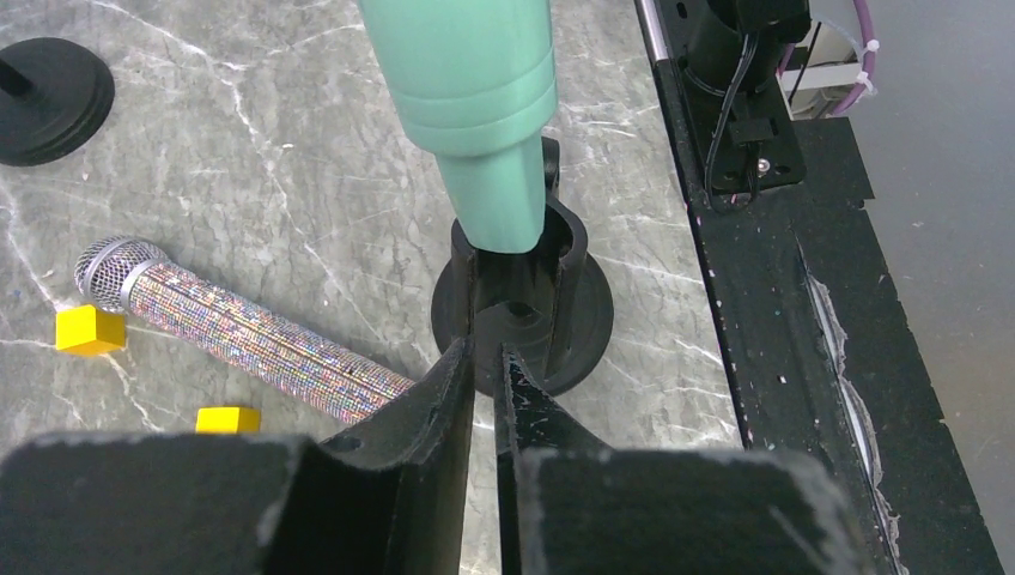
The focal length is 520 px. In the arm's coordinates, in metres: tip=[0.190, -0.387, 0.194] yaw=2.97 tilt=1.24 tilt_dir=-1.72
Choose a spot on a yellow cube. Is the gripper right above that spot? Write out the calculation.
Yellow cube: at (90, 328)
Spot straight below the gripper: (514, 420)
Offset right in the picture ≈ -0.264 m
Offset up in the picture ≈ 0.051 m
Picture right, in the arm's axes = (cos(yaw), sin(yaw)) = (cos(2.97), sin(2.97)) = (-0.985, 0.171)
Picture up, in the arm's axes = (-sin(yaw), cos(yaw)) = (-0.171, -0.985)
Move = offset right * picture right + offset up * picture up = -0.264 * (-0.985, 0.171) + 0.051 * (-0.171, -0.985) = (0.251, -0.095) m
New position = tip + move = (0.190, -0.387) + (0.251, -0.095) = (0.441, -0.482) m
Length of the move = sqrt(0.251^2 + (-0.095)^2) = 0.268 m
Lined up (within 0.02 m)? 0.268 >= 0.02, so no
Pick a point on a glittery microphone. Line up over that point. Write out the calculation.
Glittery microphone: at (128, 278)
Spot straight below the gripper: (514, 420)
Offset right in the picture ≈ -0.229 m
Offset up in the picture ≈ 0.076 m
Picture right, in the arm's axes = (cos(yaw), sin(yaw)) = (cos(2.97), sin(2.97)) = (-0.985, 0.171)
Picture up, in the arm's axes = (-sin(yaw), cos(yaw)) = (-0.171, -0.985)
Move = offset right * picture right + offset up * picture up = -0.229 * (-0.985, 0.171) + 0.076 * (-0.171, -0.985) = (0.213, -0.114) m
New position = tip + move = (0.190, -0.387) + (0.213, -0.114) = (0.403, -0.501) m
Length of the move = sqrt(0.213^2 + (-0.114)^2) = 0.242 m
Lined up already (within 0.02 m)? 0.242 >= 0.02, so no
